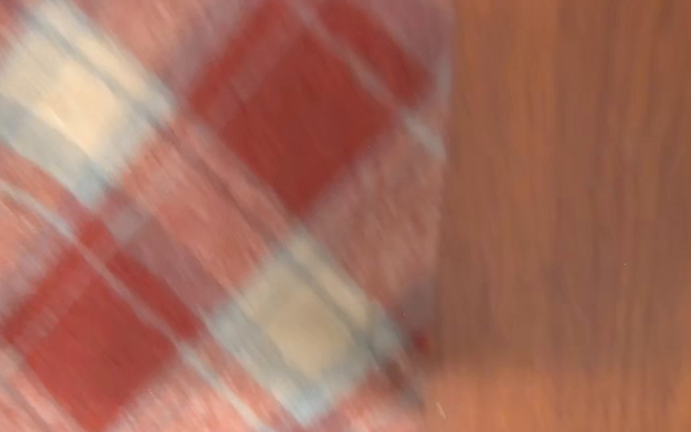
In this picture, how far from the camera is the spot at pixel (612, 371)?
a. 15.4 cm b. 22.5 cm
a.

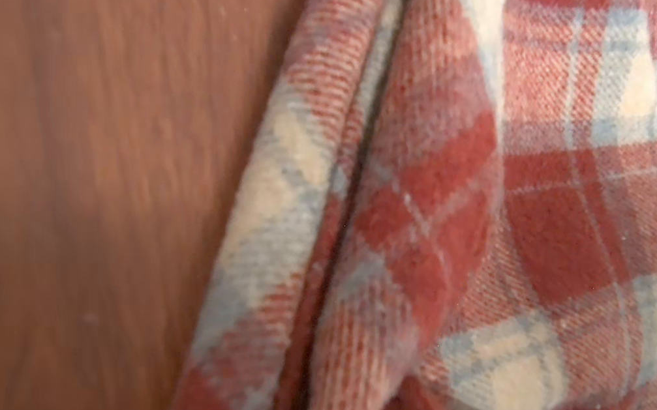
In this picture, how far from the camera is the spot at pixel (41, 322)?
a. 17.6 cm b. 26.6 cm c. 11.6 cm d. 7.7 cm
d.

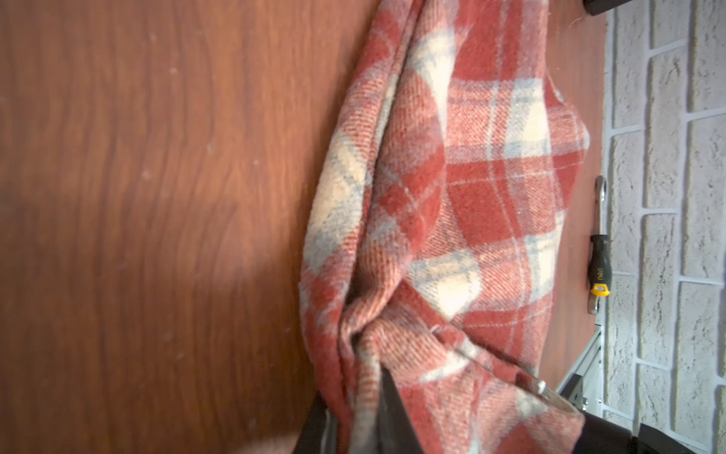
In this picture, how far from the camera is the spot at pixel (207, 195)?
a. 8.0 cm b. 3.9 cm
a.

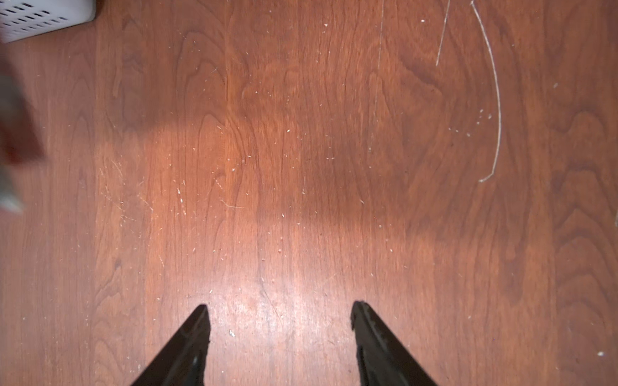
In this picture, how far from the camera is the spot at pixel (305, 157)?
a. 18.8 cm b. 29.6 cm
a.

